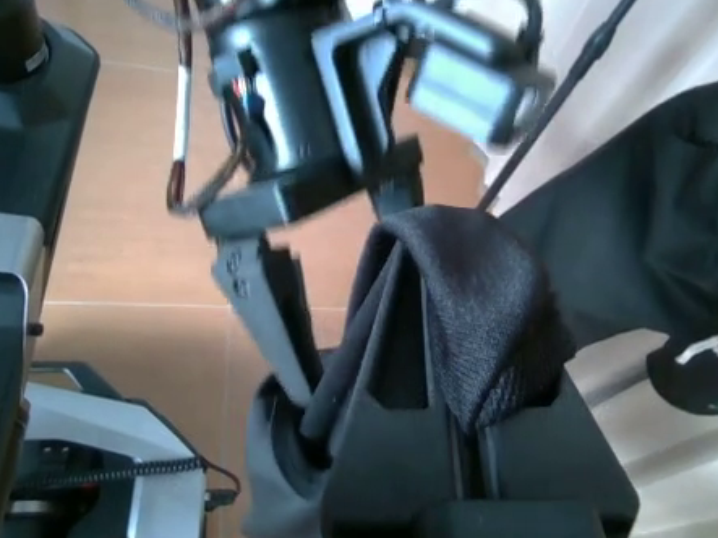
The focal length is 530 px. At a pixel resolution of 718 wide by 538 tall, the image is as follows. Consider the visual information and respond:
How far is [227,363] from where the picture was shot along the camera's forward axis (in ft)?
4.13

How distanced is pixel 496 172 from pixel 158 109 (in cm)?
106.0

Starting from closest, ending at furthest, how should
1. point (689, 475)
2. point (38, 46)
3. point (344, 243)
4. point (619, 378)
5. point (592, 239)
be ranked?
point (38, 46) → point (592, 239) → point (689, 475) → point (619, 378) → point (344, 243)

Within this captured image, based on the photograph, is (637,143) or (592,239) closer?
(637,143)

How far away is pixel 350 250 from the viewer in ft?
4.97

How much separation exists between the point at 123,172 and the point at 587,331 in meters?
1.25

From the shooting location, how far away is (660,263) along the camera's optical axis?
53.3 centimetres

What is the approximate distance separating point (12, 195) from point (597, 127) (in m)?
1.22

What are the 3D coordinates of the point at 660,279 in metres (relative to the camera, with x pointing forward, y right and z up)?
(0.563, 0.341, -0.012)

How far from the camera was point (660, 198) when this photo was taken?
1.574ft

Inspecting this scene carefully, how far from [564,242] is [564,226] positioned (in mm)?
21

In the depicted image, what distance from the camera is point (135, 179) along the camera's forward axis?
145.4cm

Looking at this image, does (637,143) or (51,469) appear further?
(51,469)

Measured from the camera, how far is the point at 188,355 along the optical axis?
1.25 m

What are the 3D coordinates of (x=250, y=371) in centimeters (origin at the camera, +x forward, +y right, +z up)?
(125.8, -25.0, -24.1)

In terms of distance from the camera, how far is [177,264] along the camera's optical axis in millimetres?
1351

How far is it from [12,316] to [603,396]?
1.08 meters

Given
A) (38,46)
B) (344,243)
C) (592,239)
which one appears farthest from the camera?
(344,243)

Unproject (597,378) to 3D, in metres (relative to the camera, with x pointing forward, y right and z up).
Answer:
(1.127, 0.533, -0.244)

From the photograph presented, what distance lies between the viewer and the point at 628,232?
20.79 inches

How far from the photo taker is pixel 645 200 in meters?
0.49

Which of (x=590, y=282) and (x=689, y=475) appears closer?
(x=590, y=282)

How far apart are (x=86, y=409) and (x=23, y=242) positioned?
600mm
